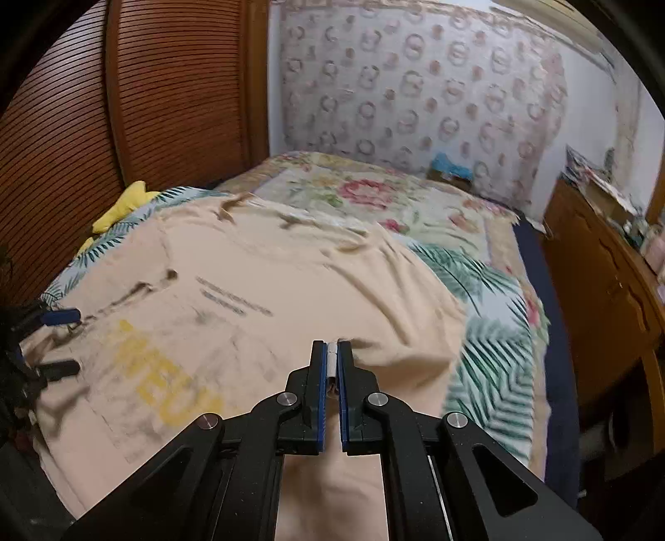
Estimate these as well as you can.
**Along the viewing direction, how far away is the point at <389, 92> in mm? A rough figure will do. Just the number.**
1442

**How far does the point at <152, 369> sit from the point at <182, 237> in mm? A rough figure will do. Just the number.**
206

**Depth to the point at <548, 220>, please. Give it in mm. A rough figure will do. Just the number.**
1368

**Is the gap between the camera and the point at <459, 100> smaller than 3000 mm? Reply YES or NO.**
YES

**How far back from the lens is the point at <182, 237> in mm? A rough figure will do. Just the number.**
318

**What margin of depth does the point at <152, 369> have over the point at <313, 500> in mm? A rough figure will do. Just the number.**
56

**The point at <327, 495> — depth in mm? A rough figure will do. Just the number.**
122

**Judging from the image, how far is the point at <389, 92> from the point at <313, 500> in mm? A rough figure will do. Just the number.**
2031

